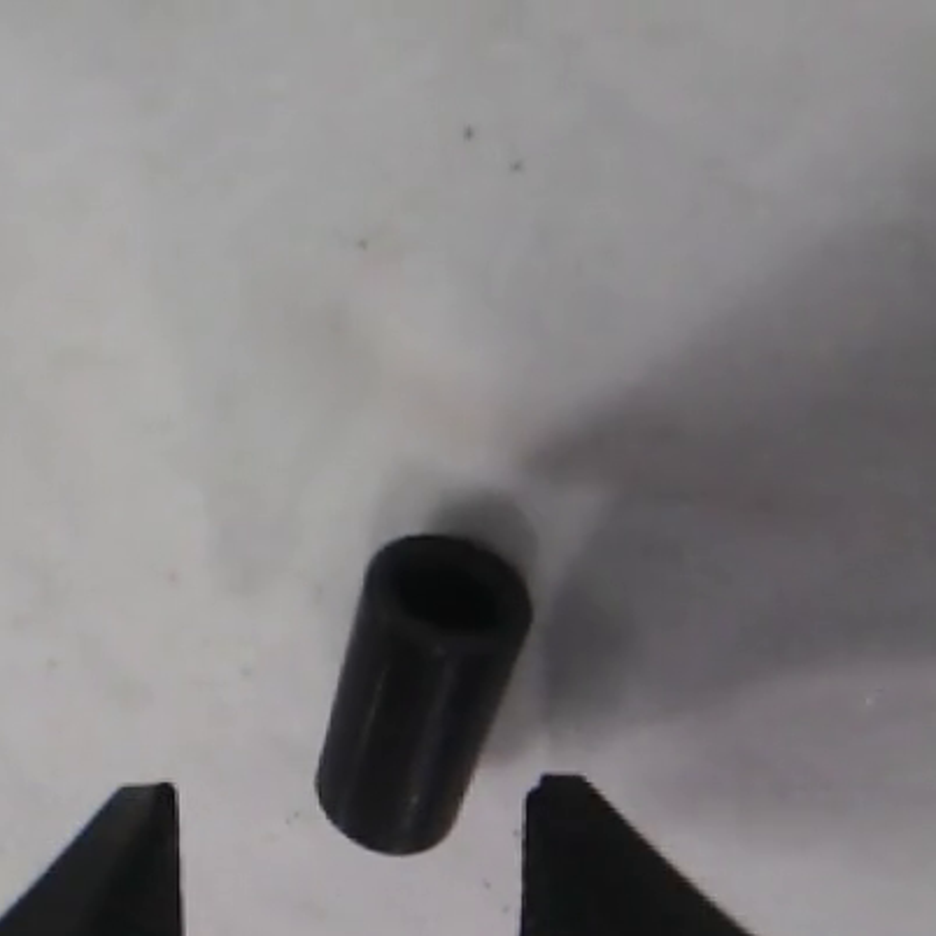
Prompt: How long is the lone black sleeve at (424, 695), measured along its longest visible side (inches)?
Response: Estimated 1.4 inches.

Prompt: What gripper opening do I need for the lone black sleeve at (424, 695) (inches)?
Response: It's about 0.7 inches across.

